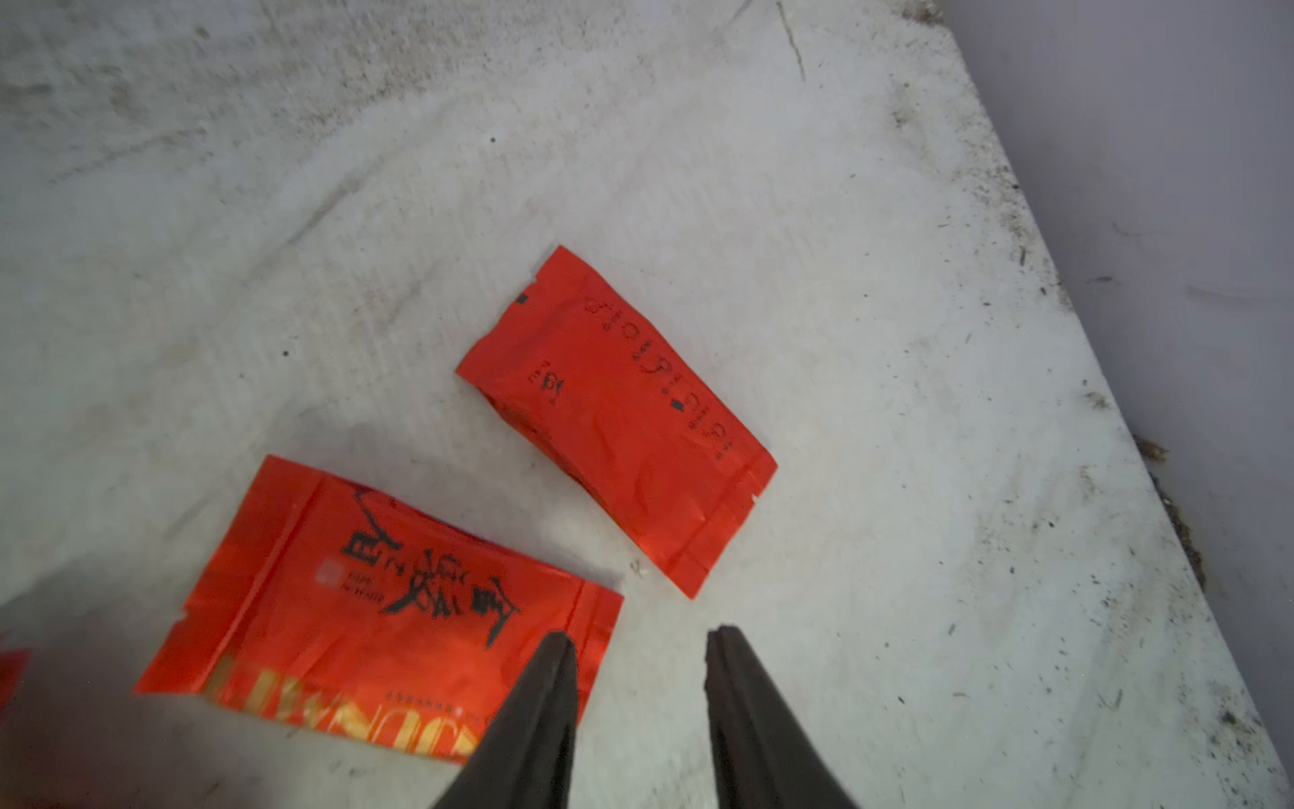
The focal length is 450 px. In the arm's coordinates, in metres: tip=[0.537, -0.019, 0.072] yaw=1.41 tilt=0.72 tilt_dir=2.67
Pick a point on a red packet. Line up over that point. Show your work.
Red packet: at (577, 372)
Where the gripper would land: (601, 603)
Offset right in the picture: about -0.011 m
Offset up in the picture: about 0.065 m
Picture right, in the arm's axes = (cos(yaw), sin(yaw)) = (cos(1.41), sin(1.41)) = (0.160, 0.987)
Picture up, in the arm's axes = (-sin(yaw), cos(yaw)) = (-0.987, 0.160)
Move = offset right * picture right + offset up * picture up = -0.011 * (0.160, 0.987) + 0.065 * (-0.987, 0.160) = (-0.066, 0.000) m
Target = tip + move = (0.537, -0.019) + (-0.066, 0.000) = (0.471, -0.019) m
Distance to move = sqrt((-0.066)^2 + 0.000^2) = 0.066 m
Already lined up (within 0.02 m)? 0.066 >= 0.02, so no
